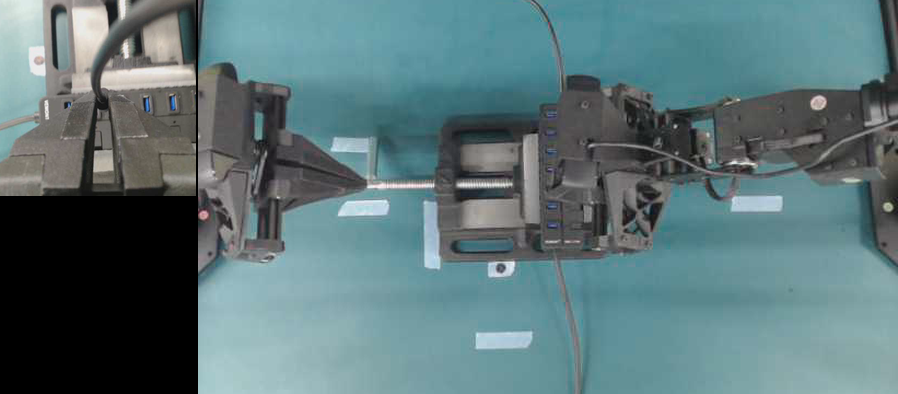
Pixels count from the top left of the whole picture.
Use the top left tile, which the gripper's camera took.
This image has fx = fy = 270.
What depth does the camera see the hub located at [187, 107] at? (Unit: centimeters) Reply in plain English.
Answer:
The hub located at [187, 107] lies at roughly 20.8 cm from the camera.
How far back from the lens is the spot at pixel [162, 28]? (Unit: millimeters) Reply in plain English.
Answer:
The spot at pixel [162, 28] is at a depth of 246 mm.
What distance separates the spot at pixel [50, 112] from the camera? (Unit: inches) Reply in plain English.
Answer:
The spot at pixel [50, 112] appears at a camera distance of 8.3 in.
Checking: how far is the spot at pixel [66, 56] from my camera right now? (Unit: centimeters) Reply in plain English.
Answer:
In camera coordinates, the spot at pixel [66, 56] has a depth of 27.6 cm.
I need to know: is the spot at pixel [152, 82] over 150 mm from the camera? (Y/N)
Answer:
Y.
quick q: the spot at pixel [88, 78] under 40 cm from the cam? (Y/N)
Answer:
Y.
